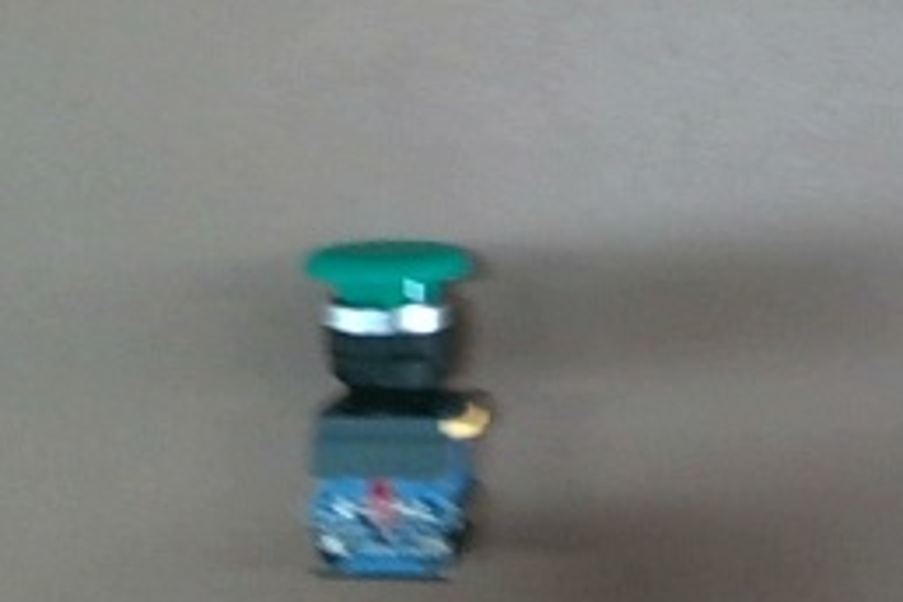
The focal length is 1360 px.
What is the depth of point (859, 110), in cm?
33.2
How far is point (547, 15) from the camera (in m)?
0.33
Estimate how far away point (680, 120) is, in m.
0.34
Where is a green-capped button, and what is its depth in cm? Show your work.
Pixel: (369, 274)
Edge pixels: (309, 274), (470, 274)
Apparent size = 470 - 309 = 161 px
Physical size: about 3.8 cm
Depth = focal length * physical size / apparent size = 1360 * 3.8 / 161 = 32.1 cm
